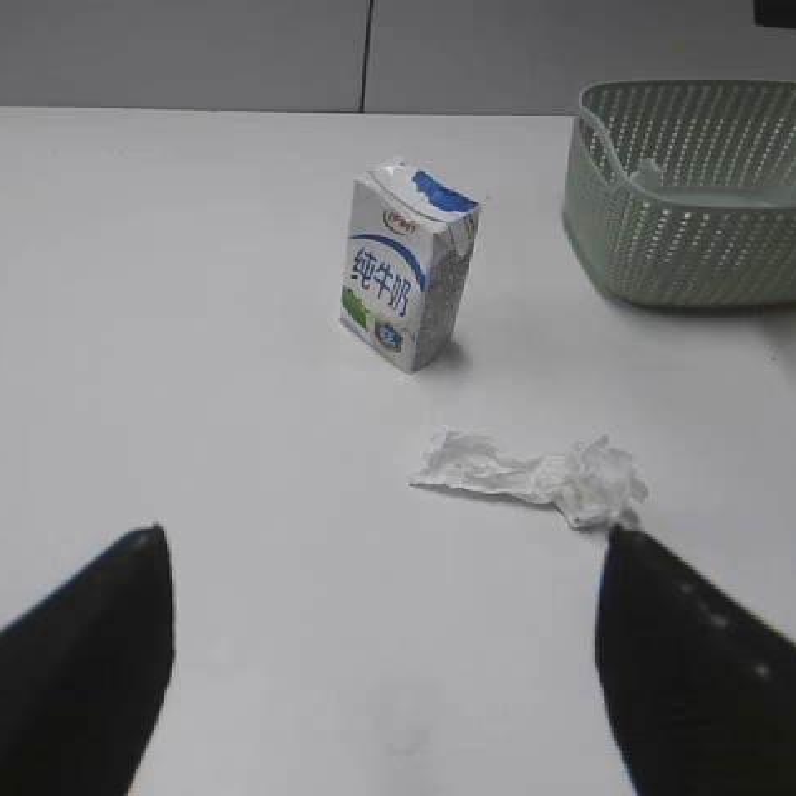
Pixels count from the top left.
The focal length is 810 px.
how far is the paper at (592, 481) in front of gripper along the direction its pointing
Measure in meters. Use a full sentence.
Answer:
Measured along the approach axis, the fingertips are short of the paper at (592, 481) by 0.235 meters.
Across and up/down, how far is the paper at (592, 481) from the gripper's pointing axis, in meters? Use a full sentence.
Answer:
To line the gripper up with the paper at (592, 481) in its own frame, it should move 0.101 meters right and 0.111 meters down.
